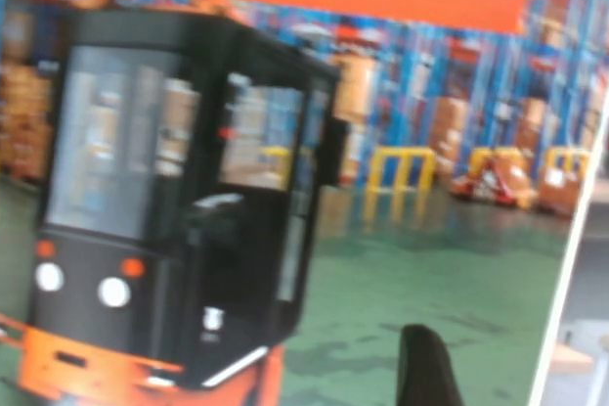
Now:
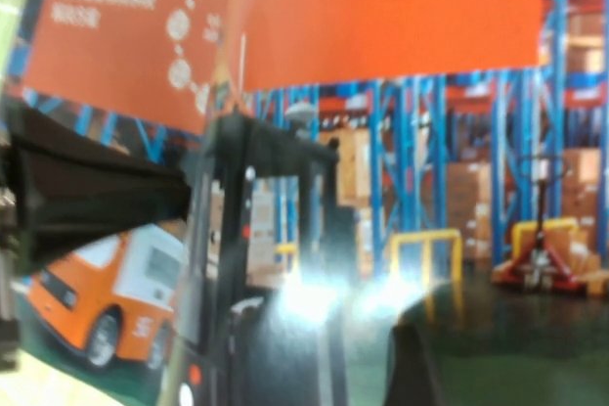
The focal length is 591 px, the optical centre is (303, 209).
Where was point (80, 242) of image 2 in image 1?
out of view
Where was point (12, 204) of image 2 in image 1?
out of view
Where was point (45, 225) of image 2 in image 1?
out of view
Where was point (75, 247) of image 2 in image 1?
out of view
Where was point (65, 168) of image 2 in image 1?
out of view
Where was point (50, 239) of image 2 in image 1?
out of view
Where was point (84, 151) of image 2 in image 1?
out of view
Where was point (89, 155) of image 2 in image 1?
out of view
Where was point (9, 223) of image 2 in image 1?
out of view
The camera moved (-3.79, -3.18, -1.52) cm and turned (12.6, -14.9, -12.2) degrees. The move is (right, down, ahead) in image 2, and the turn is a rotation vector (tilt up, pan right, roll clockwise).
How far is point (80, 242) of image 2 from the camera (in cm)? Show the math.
Same point in image 1: out of view, so can't triangulate
Depth by eye ≈ 26.4 cm
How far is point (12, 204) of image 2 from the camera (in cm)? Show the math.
Same point in image 1: out of view, so can't triangulate
Depth by eye ≈ 23.6 cm
